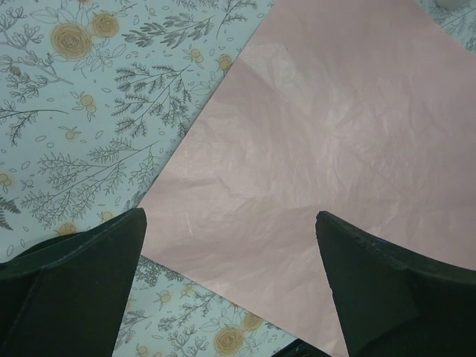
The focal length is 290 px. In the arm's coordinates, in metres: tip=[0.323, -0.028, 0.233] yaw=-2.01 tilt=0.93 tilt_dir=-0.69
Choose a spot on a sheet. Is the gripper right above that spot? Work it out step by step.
Sheet: at (341, 114)
Where the gripper would land: (177, 199)
Offset right in the picture: about 0.235 m
Offset up in the picture: about 0.118 m
Picture right, in the arm's axes = (cos(yaw), sin(yaw)) = (cos(-2.01), sin(-2.01)) = (-0.425, -0.905)
Picture up, in the arm's axes = (-sin(yaw), cos(yaw)) = (0.905, -0.425)
Move = offset right * picture right + offset up * picture up = 0.235 * (-0.425, -0.905) + 0.118 * (0.905, -0.425) = (0.007, -0.263) m
Target = tip + move = (0.323, -0.028) + (0.007, -0.263) = (0.330, -0.291) m
Distance to move = sqrt(0.007^2 + (-0.263)^2) = 0.263 m
Lined up (within 0.02 m)? 0.263 >= 0.02, so no
